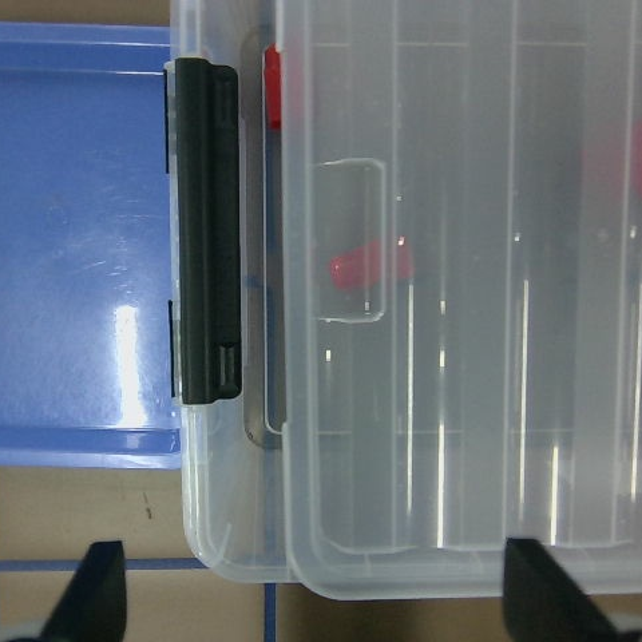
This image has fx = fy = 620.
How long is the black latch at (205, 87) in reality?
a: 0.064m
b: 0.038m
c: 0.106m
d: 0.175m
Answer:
d
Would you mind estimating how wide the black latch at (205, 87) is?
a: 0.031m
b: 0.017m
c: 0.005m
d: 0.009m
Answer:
a
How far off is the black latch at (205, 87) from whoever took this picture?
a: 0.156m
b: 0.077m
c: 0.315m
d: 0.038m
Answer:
c
